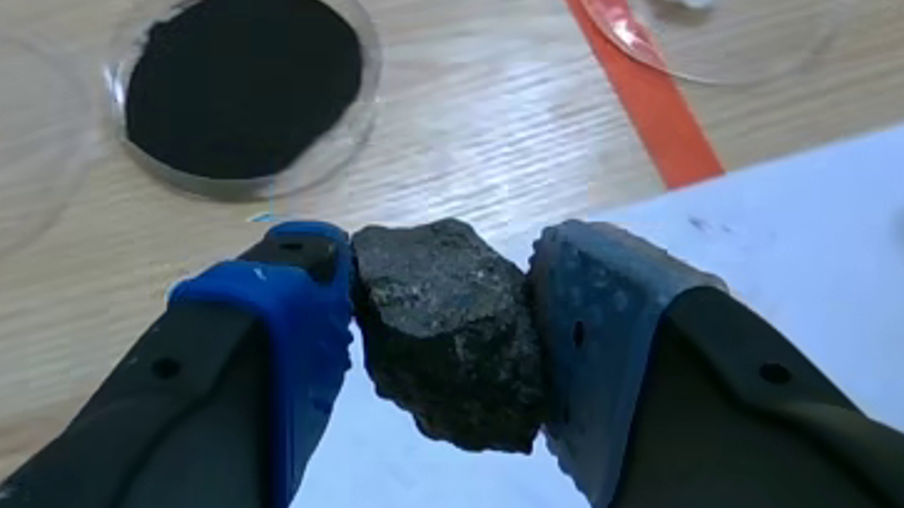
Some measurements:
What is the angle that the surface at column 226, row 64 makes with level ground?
About 1°
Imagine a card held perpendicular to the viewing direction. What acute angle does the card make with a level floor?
About 29°
